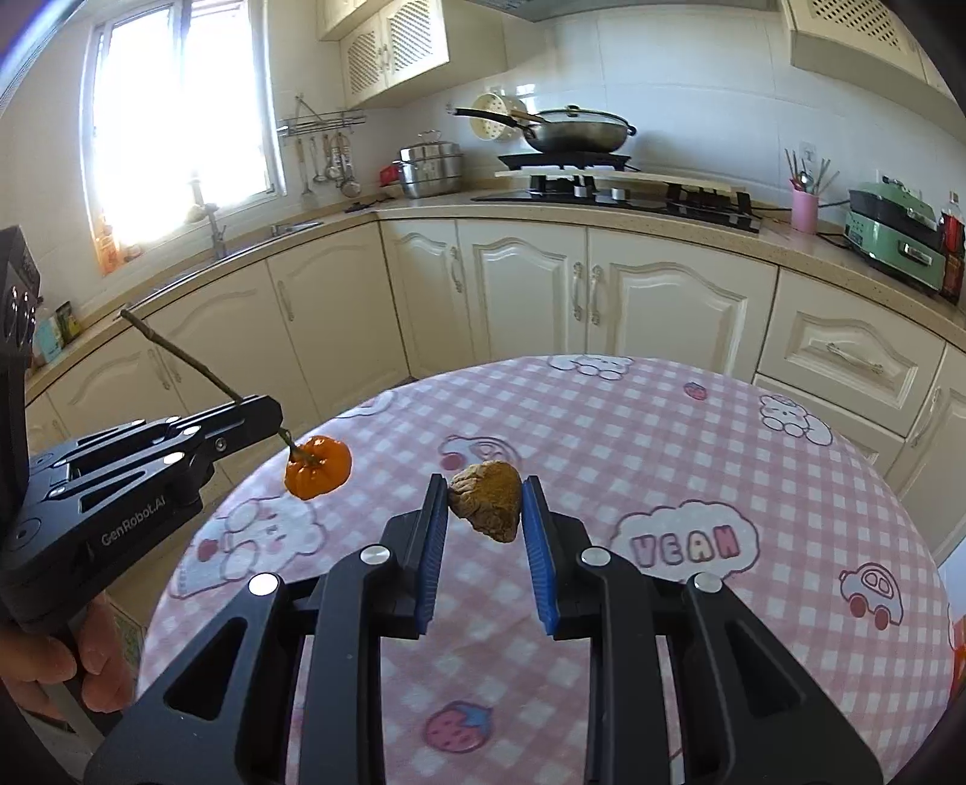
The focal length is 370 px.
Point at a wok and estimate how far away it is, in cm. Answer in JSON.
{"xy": [572, 129], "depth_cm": 80.3}
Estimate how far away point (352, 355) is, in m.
1.343
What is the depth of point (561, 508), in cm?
21.9
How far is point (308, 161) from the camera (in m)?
1.380
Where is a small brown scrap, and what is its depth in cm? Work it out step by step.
Location: (484, 491)
Endpoints: (485, 462), (485, 534)
Span in pixels = 534 − 462 = 72 px
True span ≈ 2.5 cm
Depth = focal length × true span ÷ span in pixels = 370 × 2.5 ÷ 72 = 12.8 cm
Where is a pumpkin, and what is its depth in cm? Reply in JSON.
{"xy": [307, 478], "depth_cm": 18.2}
